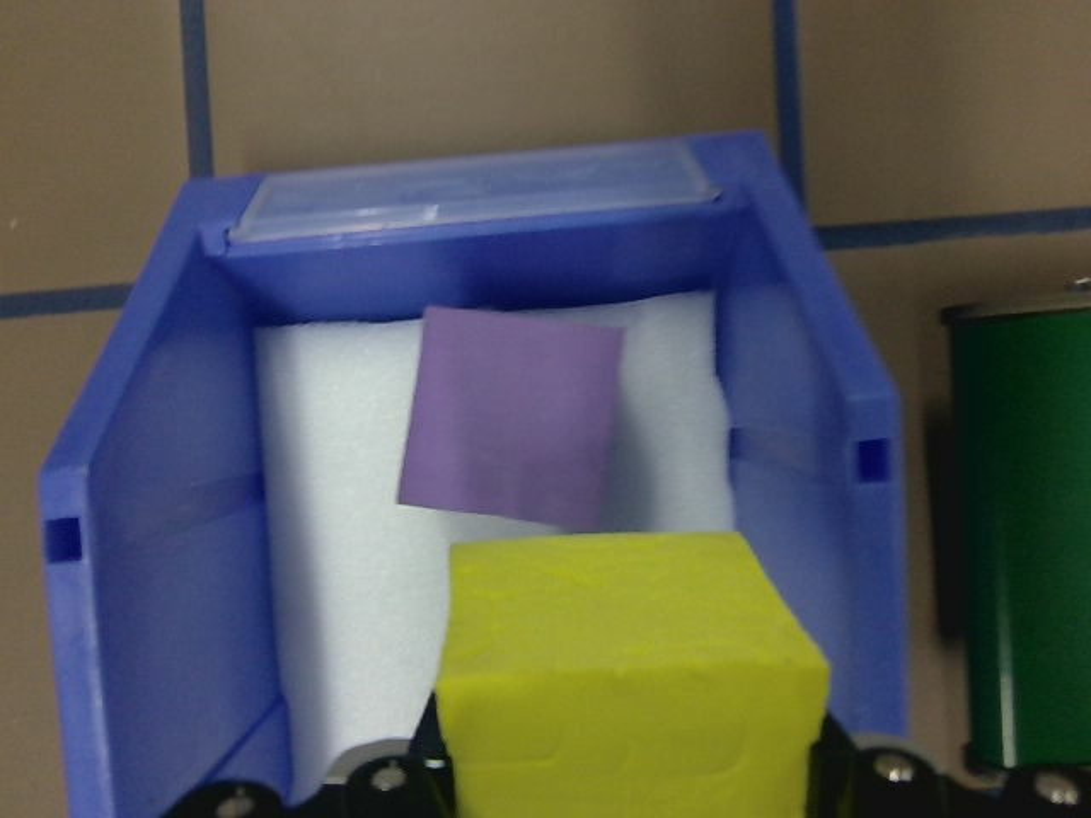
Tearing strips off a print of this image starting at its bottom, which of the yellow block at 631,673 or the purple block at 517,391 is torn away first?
The yellow block.
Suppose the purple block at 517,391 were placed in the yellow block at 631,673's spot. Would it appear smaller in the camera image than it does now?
No.
